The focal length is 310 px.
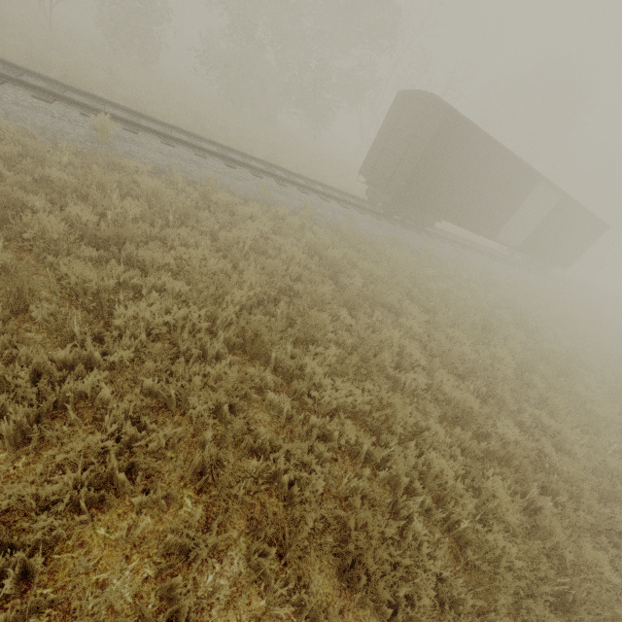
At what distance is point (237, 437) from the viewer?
145 inches

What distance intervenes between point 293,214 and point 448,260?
8.02 meters

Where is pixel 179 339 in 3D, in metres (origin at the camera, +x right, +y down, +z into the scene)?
(-1.86, 0.40, 4.39)

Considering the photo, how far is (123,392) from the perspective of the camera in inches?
145

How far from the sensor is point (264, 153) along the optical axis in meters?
15.9

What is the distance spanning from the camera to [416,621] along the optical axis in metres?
2.94

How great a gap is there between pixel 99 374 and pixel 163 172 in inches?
279

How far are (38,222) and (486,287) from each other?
49.4 feet

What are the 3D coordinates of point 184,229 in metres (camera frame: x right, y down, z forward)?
(-2.54, -1.63, 6.23)

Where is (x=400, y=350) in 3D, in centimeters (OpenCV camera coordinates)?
(191, 84, 661)

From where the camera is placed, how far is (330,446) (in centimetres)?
408

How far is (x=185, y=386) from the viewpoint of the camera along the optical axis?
373 centimetres

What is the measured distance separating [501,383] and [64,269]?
7899mm

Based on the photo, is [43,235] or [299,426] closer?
[299,426]

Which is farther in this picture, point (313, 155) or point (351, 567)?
point (313, 155)

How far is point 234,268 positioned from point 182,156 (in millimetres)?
5116

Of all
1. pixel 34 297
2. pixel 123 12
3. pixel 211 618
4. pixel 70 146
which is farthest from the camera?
pixel 123 12

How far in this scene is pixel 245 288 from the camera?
5531 millimetres

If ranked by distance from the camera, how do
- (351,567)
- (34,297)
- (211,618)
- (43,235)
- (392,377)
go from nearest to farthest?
1. (211,618)
2. (351,567)
3. (34,297)
4. (43,235)
5. (392,377)

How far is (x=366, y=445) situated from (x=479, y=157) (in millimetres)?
14061

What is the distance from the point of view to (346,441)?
4254mm

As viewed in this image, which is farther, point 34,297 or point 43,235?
point 43,235
